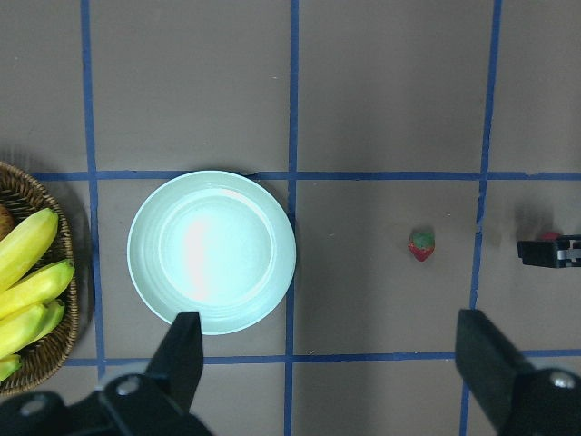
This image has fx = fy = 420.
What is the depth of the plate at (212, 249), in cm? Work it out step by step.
Real size: about 19.5 cm
Edge pixels: (132, 226), (291, 276)
Size in pixels = sqrt((291 - 132)^2 + (276 - 226)^2) = 167 px
Depth = focal length * real size / size in pixels = 420 * 19.5 / 167 = 49.0 cm
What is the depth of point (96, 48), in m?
0.484
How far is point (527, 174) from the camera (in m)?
0.531
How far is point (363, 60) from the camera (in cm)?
50.1
